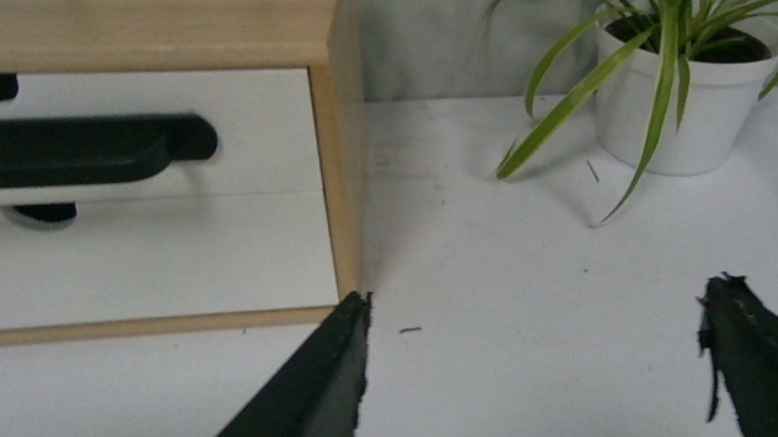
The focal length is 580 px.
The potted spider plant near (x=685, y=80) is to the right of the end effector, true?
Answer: yes
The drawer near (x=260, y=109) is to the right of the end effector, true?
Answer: no
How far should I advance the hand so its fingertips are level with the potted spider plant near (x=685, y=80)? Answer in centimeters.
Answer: approximately 35.5 cm
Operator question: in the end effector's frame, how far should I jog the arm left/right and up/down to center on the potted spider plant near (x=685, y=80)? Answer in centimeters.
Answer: right 16.8 cm; down 10.0 cm
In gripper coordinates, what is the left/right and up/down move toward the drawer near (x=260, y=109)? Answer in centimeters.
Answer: left 11.6 cm; down 5.8 cm
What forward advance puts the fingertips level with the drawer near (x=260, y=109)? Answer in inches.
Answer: approximately 8.1 in
